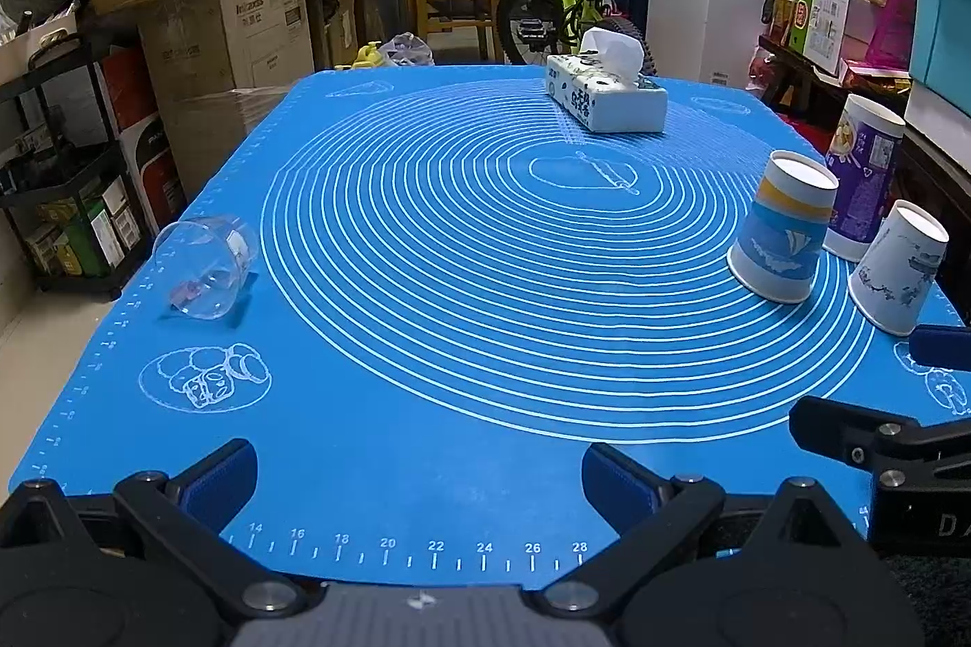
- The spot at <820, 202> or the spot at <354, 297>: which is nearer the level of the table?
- It's the spot at <354, 297>.
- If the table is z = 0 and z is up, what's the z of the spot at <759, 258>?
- It's 2.4 centimeters up.
